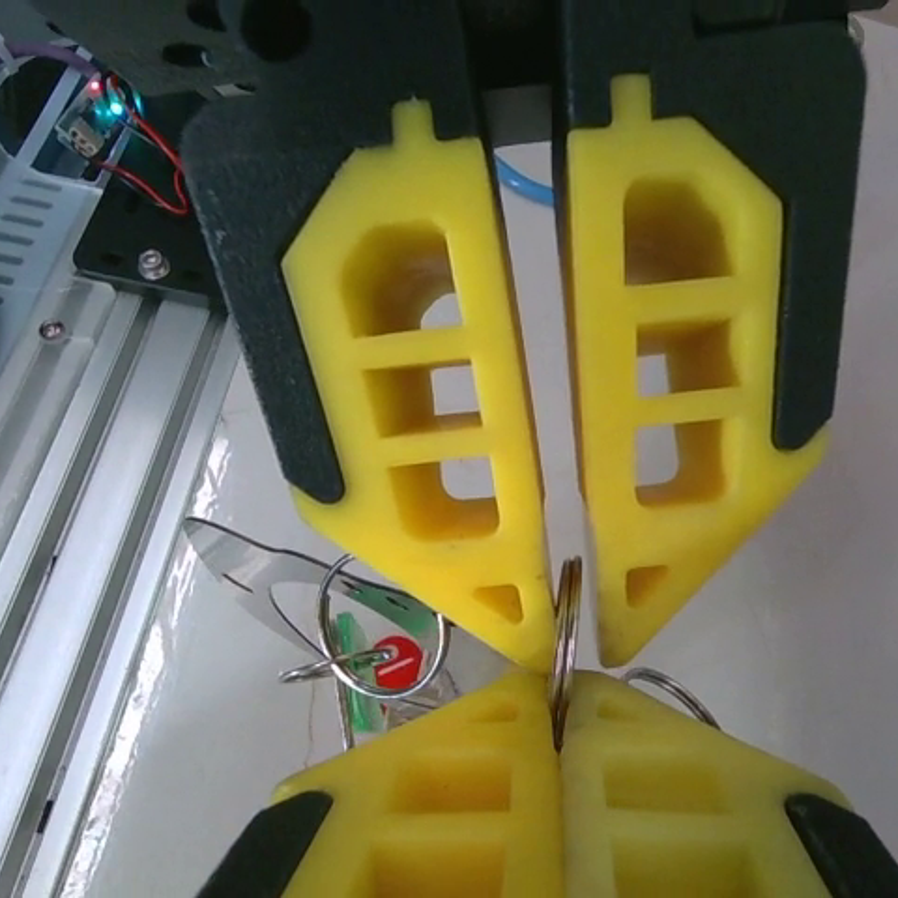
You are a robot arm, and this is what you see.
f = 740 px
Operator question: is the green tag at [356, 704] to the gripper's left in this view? Yes
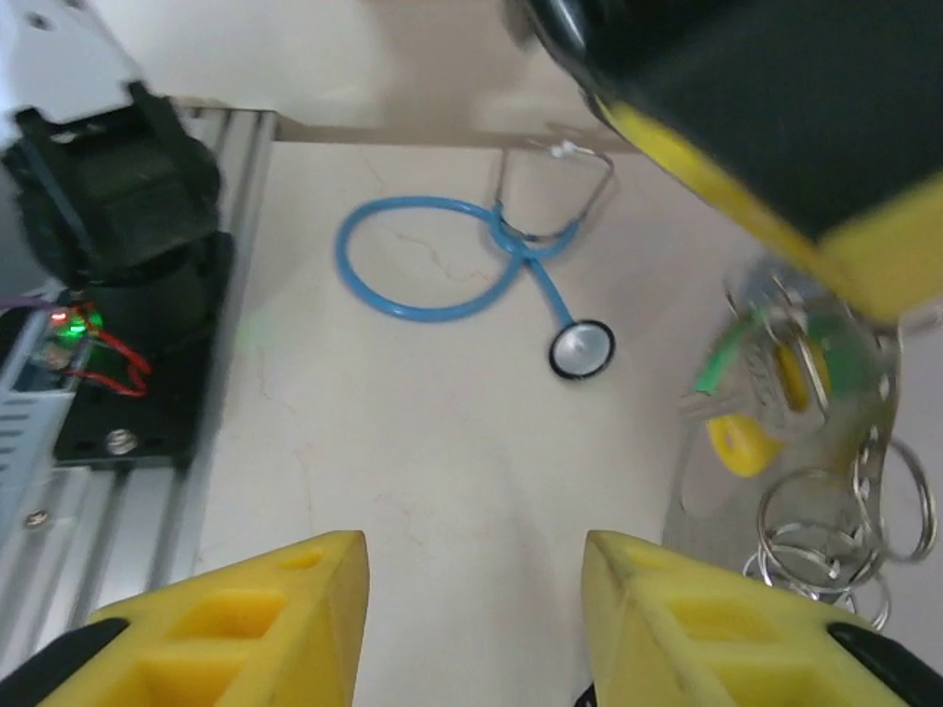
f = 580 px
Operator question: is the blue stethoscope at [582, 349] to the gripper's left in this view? No
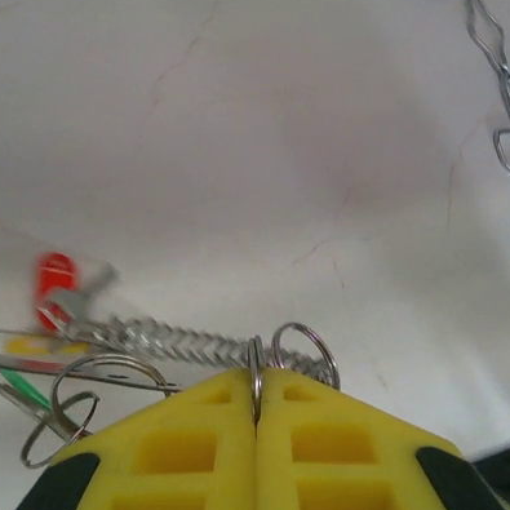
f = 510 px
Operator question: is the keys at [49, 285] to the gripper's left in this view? Yes
